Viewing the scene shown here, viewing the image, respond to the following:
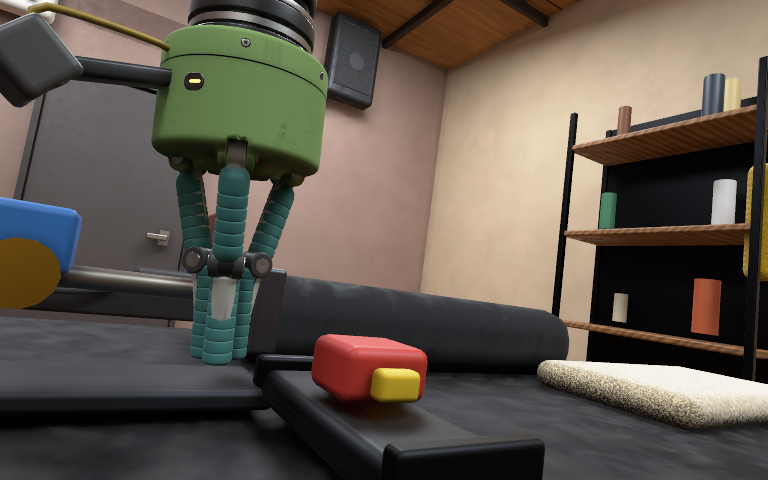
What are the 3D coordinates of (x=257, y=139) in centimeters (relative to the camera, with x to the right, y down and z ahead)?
(-5.6, -4.5, 20.2)

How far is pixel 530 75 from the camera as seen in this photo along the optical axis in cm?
357.9

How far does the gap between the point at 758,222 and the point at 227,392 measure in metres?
1.991

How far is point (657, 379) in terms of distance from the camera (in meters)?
0.602

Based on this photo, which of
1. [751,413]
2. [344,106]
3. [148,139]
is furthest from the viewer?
[344,106]

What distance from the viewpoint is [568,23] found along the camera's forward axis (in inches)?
131.51

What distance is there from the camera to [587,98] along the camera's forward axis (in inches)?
121.59

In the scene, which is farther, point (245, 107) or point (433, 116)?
point (433, 116)

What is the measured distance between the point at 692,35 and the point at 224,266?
3184 millimetres

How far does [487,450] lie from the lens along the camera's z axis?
0.204 metres

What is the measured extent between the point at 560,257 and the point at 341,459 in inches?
91.36

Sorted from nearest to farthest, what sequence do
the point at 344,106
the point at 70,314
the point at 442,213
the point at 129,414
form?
the point at 129,414, the point at 70,314, the point at 344,106, the point at 442,213

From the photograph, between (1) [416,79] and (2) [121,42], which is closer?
(2) [121,42]

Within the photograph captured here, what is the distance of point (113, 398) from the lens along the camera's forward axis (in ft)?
0.952

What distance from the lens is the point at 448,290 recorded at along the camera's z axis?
13.064ft

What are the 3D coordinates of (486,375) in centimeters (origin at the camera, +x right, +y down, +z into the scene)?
(15.6, 20.7, 69.4)

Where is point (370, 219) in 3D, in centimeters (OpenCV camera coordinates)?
(-12.1, -18.3, 406.4)

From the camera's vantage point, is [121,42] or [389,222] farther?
[389,222]

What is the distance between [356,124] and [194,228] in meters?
3.909

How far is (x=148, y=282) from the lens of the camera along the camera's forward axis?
1.098ft

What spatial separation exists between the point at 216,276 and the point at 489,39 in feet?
13.836

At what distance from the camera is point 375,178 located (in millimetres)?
4099

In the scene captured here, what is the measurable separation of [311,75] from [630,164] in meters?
2.654
